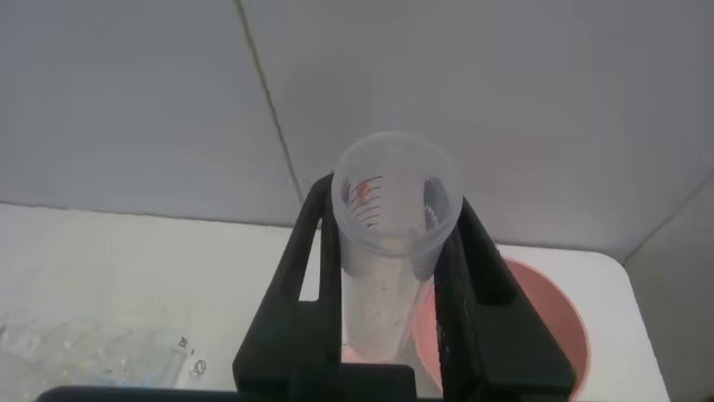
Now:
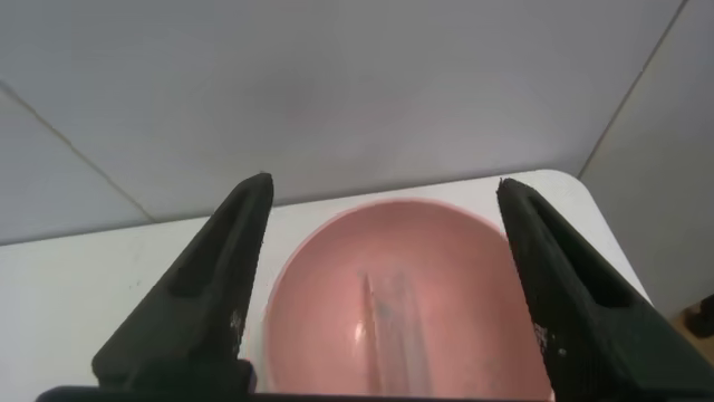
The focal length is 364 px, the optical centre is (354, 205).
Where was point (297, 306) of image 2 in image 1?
[424, 308]
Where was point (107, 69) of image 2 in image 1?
[343, 147]
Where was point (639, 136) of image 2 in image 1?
[674, 244]
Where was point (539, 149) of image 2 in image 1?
[595, 238]
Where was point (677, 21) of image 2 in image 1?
[704, 184]
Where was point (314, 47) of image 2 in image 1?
[466, 158]
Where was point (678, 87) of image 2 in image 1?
[705, 220]
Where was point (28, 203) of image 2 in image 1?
[242, 202]
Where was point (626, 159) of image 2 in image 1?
[662, 257]
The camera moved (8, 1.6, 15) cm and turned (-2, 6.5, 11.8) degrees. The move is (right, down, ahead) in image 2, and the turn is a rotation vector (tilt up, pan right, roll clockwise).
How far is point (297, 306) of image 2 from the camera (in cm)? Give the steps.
Same point in image 1: (424, 308)
Lens distortion: small
With the camera's turn undone = (424, 308) rotated by (2, -6.5, -11.8) degrees = (399, 281)
Disparity in x = 399 − 297 = 102 px
Pixels from centre = 399 − 354 = 45 px
Depth = (focal length × move right − pixels from centre × move ahead) ÷ disparity = (364 × 8 − 45 × 15) ÷ 102 = (2912 − 675) ÷ 102 = 2237 ÷ 102 = 21.9 cm
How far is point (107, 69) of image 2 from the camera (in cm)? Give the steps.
Same point in image 1: (343, 147)
Lens distortion: small
With the camera's turn undone = (343, 147) rotated by (2, -6.5, -11.8) degrees = (288, 141)
Disparity in x = 288 − 107 = 181 px
Pixels from centre = 288 − 354 = -66 px
Depth = (focal length × move right − pixels from centre × move ahead) ÷ disparity = (364 × 8 − (-66) × 15) ÷ 181 = (2912 − (-990)) ÷ 181 = 3902 ÷ 181 = 21.6 cm
